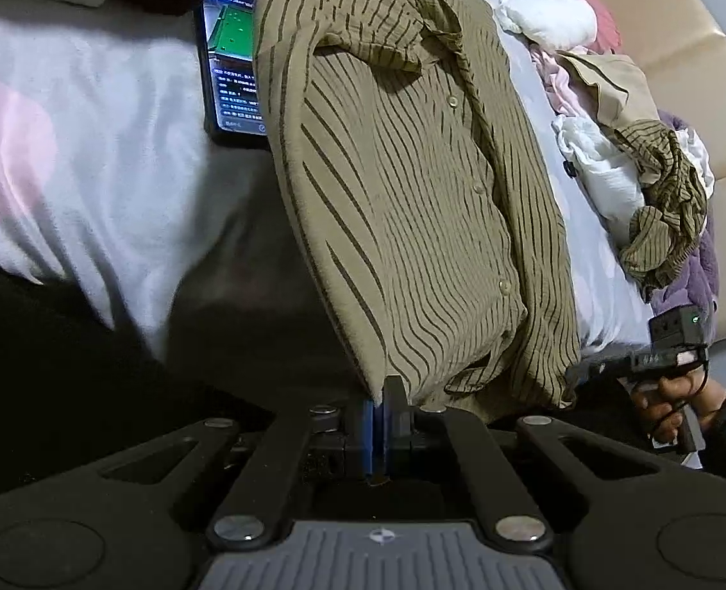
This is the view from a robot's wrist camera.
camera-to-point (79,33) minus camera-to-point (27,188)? 3.3cm.
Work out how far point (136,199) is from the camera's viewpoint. 19.7cm.
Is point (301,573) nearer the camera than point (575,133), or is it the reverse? Point (301,573).
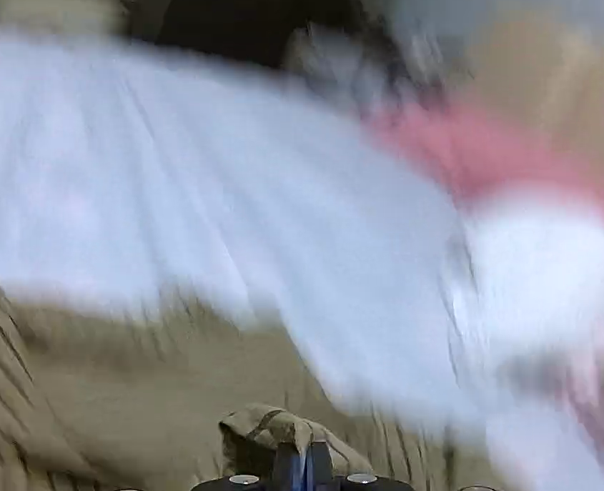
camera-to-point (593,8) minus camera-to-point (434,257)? 73.1cm.
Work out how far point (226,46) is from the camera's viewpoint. 220.5cm.
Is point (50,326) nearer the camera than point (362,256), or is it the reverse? Point (50,326).
